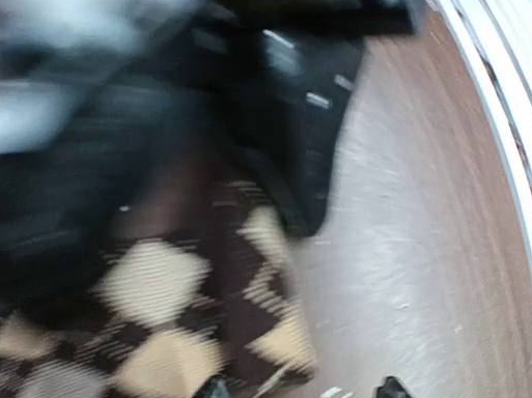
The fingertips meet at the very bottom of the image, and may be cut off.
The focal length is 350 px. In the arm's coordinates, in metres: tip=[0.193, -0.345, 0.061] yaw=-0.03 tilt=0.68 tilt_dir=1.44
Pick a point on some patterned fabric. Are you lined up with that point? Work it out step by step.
Patterned fabric: at (191, 306)
Where the gripper would land if lowered vertically: (292, 363)
Gap right in the image ≈ -0.045 m
Gap up in the image ≈ 0.024 m
Image right, in the arm's axes = (cos(yaw), sin(yaw)) = (cos(-0.03), sin(-0.03)) = (1.000, -0.030)
Image up, in the arm's axes = (-sin(yaw), cos(yaw)) = (0.030, 1.000)
Move = gap right × image right + gap up × image up = -0.045 × (1.000, -0.030) + 0.024 × (0.030, 1.000) = (-0.044, 0.025) m
Target = tip + move = (0.193, -0.345) + (-0.044, 0.025) = (0.149, -0.320) m
Distance to move = √((-0.044)² + 0.025²) = 0.051 m
Lined up (within 0.02 m)? 0.051 ≥ 0.02, so no
